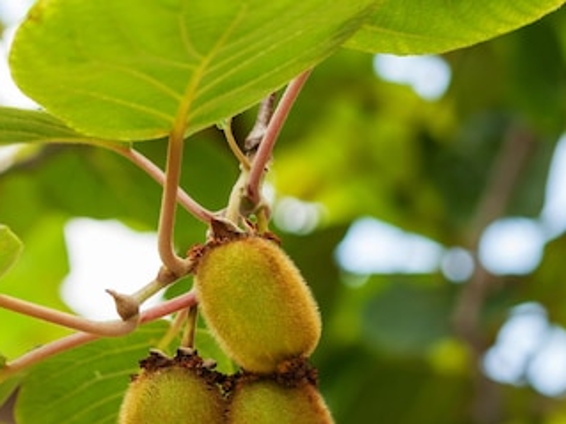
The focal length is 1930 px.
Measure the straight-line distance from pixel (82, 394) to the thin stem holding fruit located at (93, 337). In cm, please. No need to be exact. 8 cm
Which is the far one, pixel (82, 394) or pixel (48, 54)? Pixel (82, 394)
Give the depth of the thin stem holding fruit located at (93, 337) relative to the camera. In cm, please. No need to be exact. 66 cm
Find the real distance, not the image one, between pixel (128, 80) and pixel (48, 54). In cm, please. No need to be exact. 3 cm
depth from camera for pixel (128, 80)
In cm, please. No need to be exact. 60 cm
